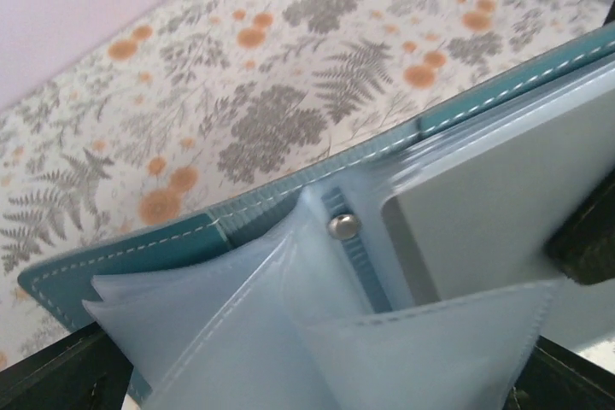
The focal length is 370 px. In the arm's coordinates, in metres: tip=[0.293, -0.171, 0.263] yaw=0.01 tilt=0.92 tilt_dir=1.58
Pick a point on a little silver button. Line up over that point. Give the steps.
Little silver button: at (343, 226)
Where the gripper would land: (305, 337)
Gap right in the picture: about 0.008 m
Gap up in the picture: about 0.016 m
Picture right, in the arm's axes = (cos(yaw), sin(yaw)) = (cos(0.01), sin(0.01)) = (1.000, 0.010)
Picture up, in the arm's axes = (-sin(yaw), cos(yaw)) = (-0.010, 1.000)
Move = gap right * picture right + gap up * picture up = 0.008 * (1.000, 0.010) + 0.016 * (-0.010, 1.000) = (0.008, 0.016) m
New position = tip + move = (0.293, -0.171) + (0.008, 0.016) = (0.301, -0.155) m
Distance to move = sqrt(0.008^2 + 0.016^2) = 0.018 m
Lined up before moving (within 0.02 m)? 0.018 < 0.02, so yes
